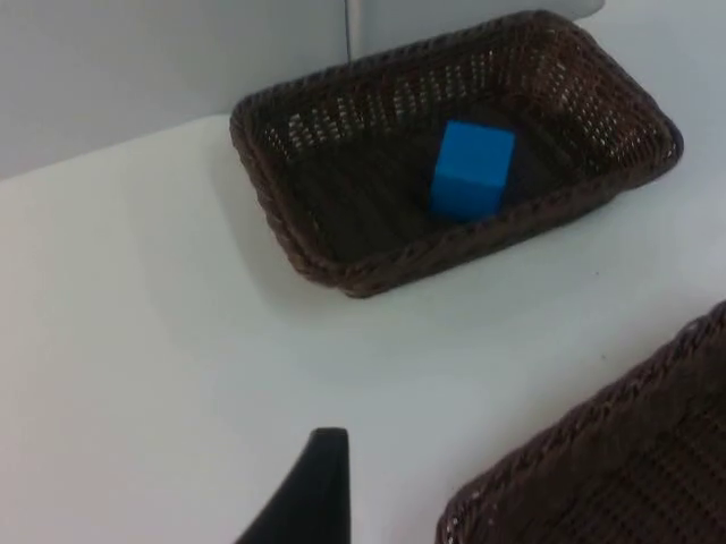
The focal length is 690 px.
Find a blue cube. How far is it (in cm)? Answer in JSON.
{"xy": [474, 155], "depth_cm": 48.9}
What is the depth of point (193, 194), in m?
0.566
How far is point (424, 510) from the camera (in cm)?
42.0
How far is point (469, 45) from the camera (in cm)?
56.2
